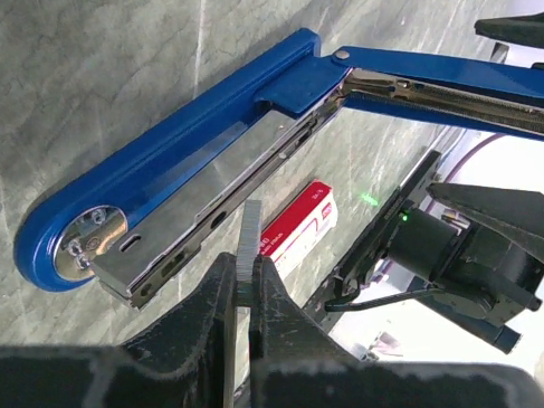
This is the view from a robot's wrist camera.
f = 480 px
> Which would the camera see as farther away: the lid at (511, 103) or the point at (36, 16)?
the lid at (511, 103)
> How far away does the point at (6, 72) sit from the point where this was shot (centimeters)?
around 11.9 cm
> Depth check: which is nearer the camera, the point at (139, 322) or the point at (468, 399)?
the point at (468, 399)
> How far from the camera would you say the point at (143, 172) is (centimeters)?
around 16.6 cm
